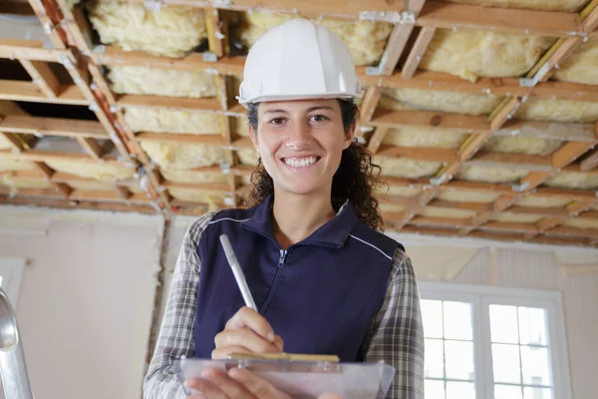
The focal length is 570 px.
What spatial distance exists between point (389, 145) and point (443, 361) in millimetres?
2542

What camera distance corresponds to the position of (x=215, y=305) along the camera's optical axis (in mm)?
1070

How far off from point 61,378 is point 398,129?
3.84 meters

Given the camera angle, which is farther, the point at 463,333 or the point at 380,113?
the point at 463,333

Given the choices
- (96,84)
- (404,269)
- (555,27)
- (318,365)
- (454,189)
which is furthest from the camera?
(454,189)

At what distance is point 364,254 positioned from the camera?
1138 mm

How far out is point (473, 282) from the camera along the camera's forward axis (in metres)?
5.81

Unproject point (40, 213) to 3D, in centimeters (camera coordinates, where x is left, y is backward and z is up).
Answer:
(269, -594, -15)

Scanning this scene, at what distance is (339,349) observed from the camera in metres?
1.03

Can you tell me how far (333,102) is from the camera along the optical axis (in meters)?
1.10

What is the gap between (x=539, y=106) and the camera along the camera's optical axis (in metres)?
3.47

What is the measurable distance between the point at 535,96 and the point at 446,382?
10.8 feet

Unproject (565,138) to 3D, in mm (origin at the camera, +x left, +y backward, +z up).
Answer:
(-1698, -3643, 390)

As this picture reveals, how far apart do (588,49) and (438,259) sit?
338cm

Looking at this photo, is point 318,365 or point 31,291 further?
point 31,291

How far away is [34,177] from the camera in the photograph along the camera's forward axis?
5.23 metres

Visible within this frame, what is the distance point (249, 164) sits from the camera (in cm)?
466

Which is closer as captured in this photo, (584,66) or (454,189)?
(584,66)

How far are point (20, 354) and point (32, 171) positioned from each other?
4833 mm

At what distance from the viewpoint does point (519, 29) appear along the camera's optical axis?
260 cm

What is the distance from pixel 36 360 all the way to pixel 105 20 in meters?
3.75

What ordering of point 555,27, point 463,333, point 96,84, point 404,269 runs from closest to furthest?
1. point 404,269
2. point 555,27
3. point 96,84
4. point 463,333

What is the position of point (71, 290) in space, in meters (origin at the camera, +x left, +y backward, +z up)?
(2.23, -5.59, -0.89)
